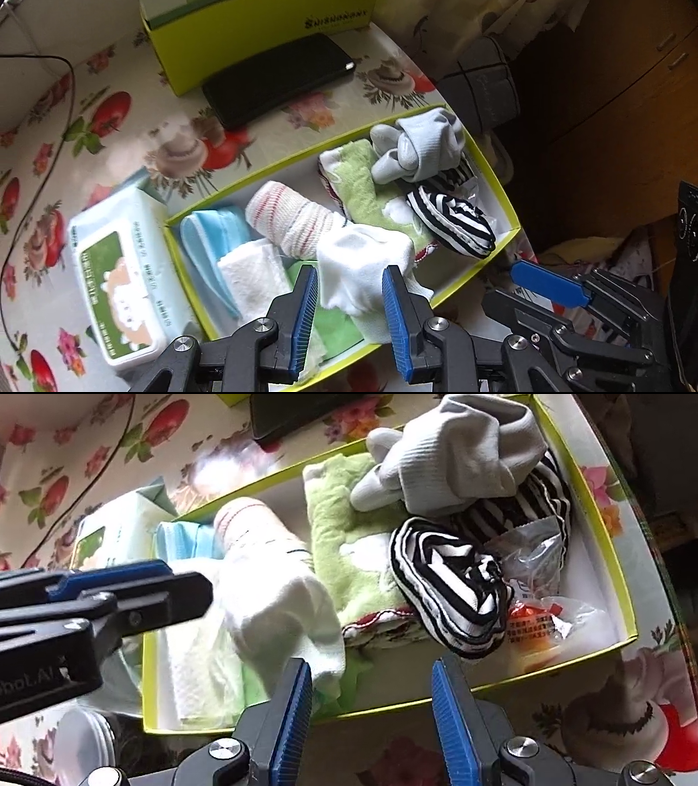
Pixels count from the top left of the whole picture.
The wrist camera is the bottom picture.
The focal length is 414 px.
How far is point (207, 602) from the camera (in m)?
0.15
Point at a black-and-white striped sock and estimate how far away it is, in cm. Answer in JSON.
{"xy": [448, 590], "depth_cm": 16.5}
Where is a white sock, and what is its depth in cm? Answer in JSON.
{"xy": [281, 617], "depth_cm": 17.2}
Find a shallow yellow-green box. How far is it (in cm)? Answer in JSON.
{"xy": [627, 603], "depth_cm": 15.7}
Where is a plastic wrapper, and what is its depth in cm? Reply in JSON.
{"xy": [535, 577], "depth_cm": 18.3}
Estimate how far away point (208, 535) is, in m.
0.27
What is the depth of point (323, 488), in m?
0.23
